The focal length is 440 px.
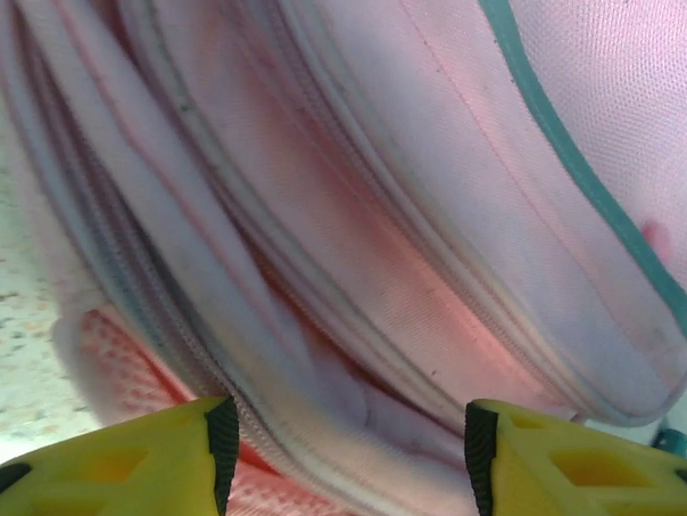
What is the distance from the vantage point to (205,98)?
94 millimetres

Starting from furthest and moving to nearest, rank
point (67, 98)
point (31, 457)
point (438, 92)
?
point (438, 92)
point (67, 98)
point (31, 457)

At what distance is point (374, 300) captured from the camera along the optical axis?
11.5 centimetres

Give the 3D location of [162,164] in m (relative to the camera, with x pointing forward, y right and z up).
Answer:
(0.091, -0.037, 0.019)

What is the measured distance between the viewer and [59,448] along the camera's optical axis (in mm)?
68

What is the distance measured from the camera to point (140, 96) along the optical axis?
90 mm

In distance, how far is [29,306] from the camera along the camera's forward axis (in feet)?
0.440

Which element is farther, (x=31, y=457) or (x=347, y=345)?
(x=347, y=345)

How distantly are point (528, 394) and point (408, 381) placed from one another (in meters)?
0.045

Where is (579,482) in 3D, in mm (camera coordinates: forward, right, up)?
(70, 38, -36)

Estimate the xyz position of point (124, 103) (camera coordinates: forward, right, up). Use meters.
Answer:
(0.088, -0.044, 0.031)

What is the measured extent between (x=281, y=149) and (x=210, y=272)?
0.107 feet

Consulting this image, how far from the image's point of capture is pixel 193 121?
9.4 centimetres

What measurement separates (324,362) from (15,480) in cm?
6.6

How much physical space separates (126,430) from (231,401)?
21 millimetres

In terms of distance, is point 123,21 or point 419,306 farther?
point 419,306

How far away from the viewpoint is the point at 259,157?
0.329ft

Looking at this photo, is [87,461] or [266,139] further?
[266,139]

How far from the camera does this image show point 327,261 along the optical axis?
10.9 cm

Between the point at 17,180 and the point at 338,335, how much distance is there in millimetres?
105

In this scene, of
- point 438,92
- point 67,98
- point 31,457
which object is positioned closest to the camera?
point 31,457

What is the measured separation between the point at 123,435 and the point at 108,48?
74mm

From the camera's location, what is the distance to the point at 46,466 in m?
0.063
